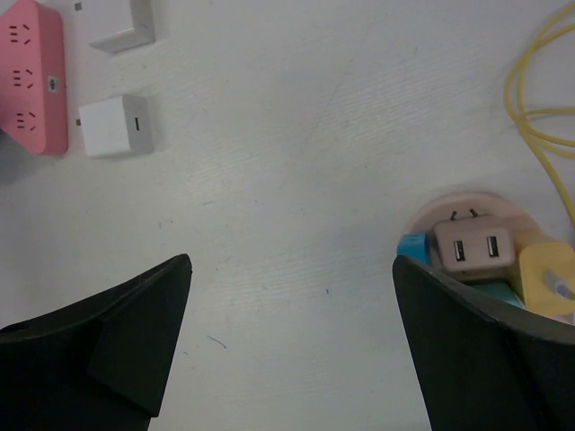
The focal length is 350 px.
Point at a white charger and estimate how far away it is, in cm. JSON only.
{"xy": [117, 129], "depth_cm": 32.6}
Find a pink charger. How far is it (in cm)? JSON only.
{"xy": [32, 67], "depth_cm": 34.7}
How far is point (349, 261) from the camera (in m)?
0.31
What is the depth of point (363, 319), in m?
0.31
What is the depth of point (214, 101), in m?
0.32
